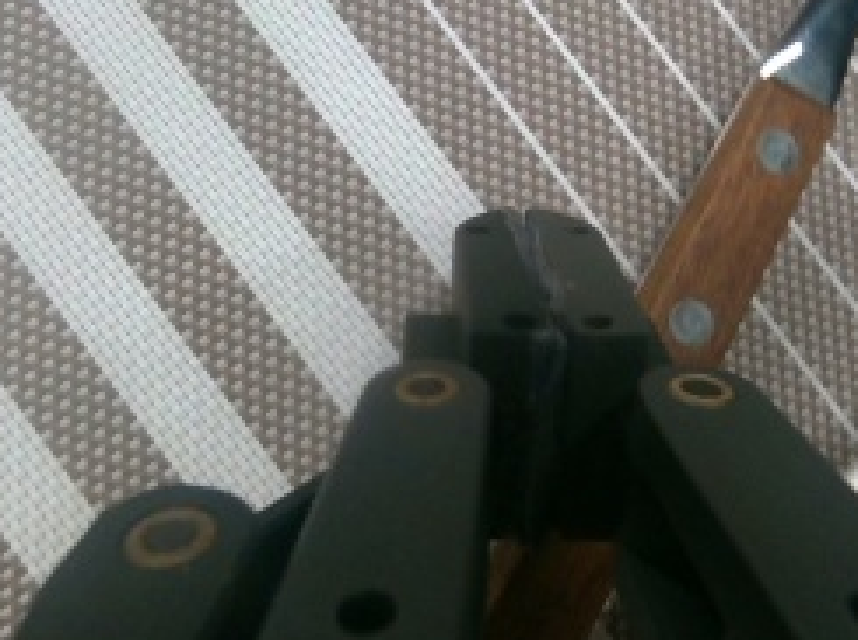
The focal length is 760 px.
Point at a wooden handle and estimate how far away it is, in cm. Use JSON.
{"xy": [712, 257], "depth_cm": 10.0}
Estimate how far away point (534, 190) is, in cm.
11.2
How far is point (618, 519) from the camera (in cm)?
8.7
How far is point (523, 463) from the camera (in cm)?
8.4
